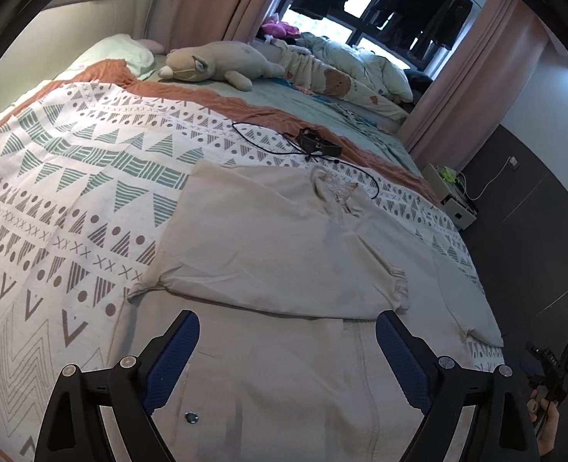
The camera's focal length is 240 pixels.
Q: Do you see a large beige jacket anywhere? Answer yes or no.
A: Yes.
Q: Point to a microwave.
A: No microwave in this image.
